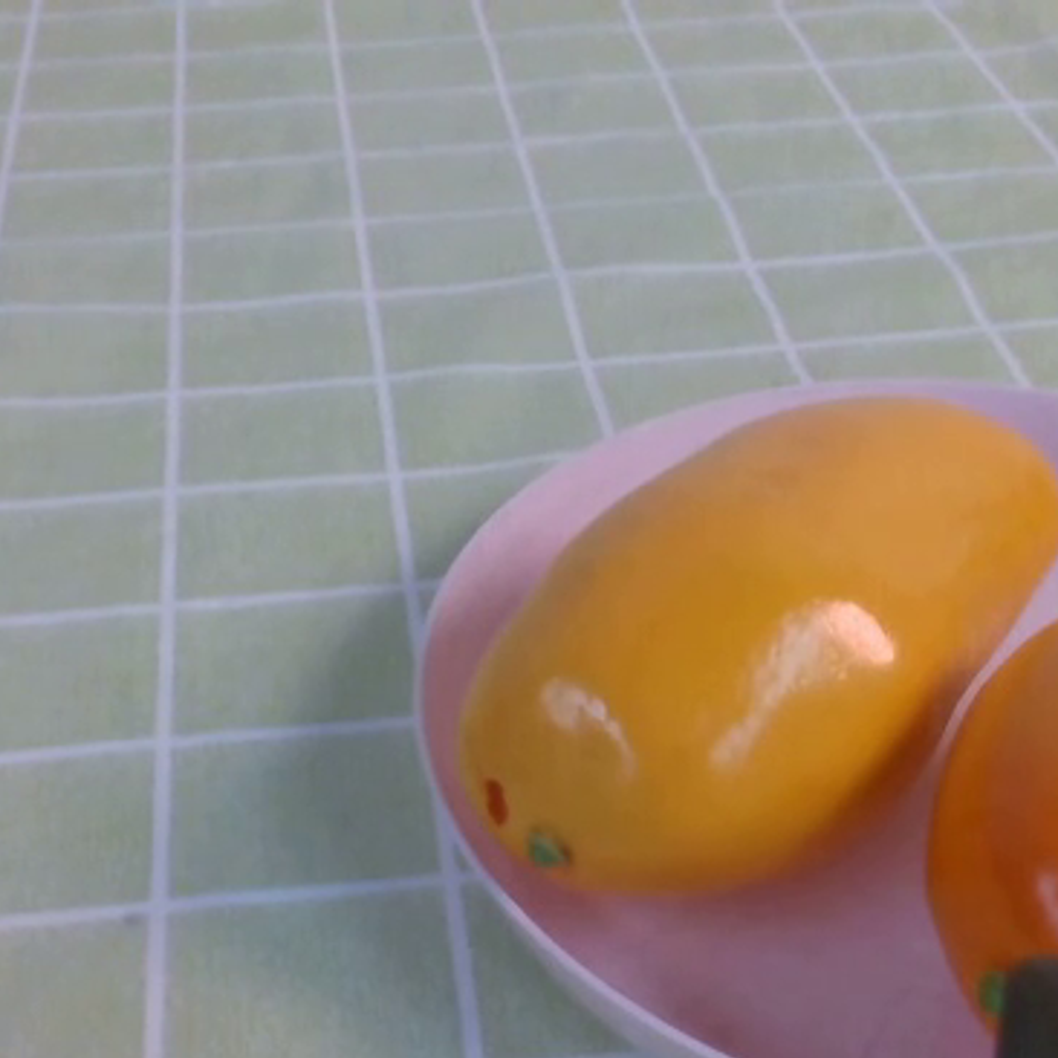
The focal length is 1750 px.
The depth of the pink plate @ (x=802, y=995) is 27 centimeters.
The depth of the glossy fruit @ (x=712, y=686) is 25 centimeters.
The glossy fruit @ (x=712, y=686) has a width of 6 centimeters.
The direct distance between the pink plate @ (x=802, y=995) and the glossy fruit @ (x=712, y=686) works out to 5 centimeters.
